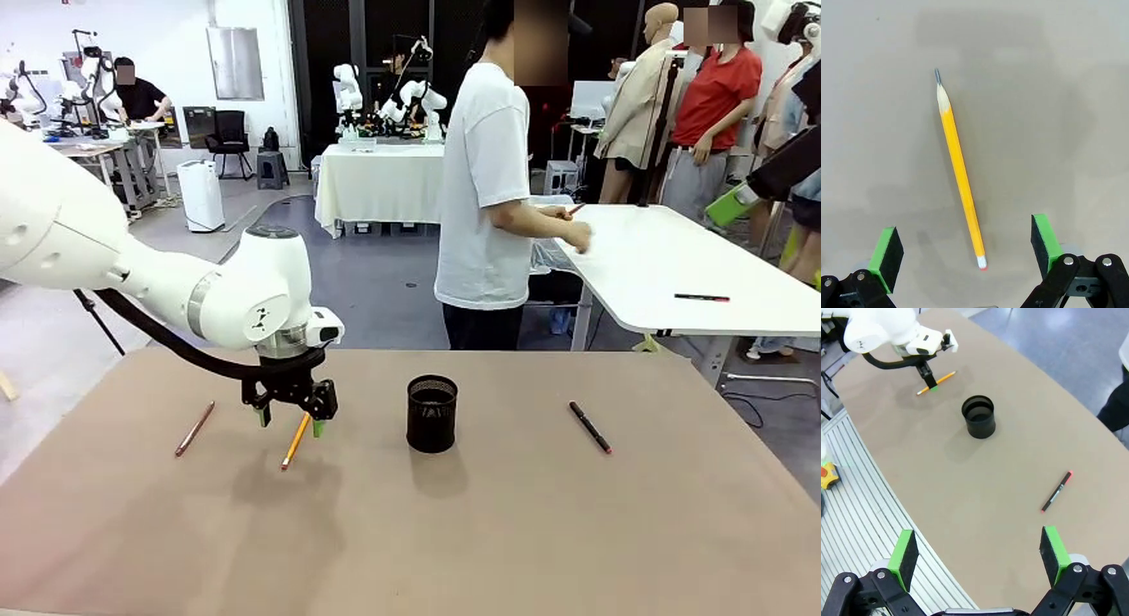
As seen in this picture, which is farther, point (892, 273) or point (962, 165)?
point (962, 165)

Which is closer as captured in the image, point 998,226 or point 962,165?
point 962,165

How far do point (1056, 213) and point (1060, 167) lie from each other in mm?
39

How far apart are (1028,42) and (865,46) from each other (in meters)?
0.106

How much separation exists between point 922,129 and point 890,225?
0.088 metres

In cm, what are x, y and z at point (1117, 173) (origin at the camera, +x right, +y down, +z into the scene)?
(11.4, 1.5, 16.9)

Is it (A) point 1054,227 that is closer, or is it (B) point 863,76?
(B) point 863,76

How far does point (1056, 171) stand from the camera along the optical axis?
0.168m

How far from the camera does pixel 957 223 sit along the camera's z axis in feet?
0.601

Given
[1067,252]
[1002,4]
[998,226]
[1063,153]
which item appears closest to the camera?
[1067,252]

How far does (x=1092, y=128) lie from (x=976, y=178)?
3.59 inches

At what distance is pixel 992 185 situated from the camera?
172 mm

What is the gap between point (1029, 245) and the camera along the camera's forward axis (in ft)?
0.626

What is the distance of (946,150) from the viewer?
0.163 metres

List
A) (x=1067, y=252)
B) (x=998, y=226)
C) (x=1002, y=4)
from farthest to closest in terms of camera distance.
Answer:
(x=998, y=226) → (x=1002, y=4) → (x=1067, y=252)

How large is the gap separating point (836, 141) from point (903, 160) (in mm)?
56

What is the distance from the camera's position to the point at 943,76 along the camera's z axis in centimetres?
14.7

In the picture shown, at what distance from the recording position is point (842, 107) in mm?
153

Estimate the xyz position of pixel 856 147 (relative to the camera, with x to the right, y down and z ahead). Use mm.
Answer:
(-87, -5, 163)

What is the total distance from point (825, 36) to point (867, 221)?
5.97 inches

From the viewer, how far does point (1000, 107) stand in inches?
6.05

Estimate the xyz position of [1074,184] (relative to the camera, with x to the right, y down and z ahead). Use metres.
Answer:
(0.076, 0.023, 0.172)

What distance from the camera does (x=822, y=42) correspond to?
0.136 metres
